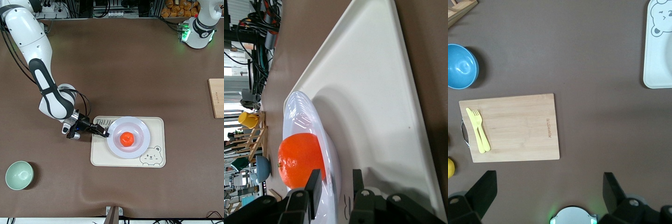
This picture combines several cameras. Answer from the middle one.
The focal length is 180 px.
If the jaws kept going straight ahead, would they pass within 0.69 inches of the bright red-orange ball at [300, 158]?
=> no
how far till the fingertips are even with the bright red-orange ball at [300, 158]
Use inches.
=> 1.6 inches
